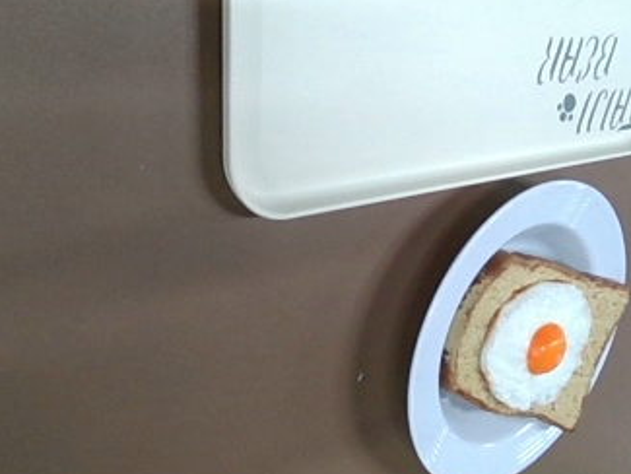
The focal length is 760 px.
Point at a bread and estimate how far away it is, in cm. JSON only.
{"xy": [509, 272], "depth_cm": 48.0}
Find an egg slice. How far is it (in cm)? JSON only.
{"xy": [540, 327], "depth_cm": 49.4}
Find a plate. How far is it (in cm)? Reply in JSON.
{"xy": [562, 220], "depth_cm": 49.5}
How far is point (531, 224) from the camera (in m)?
0.474
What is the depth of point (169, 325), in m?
0.364
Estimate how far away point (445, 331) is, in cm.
45.4
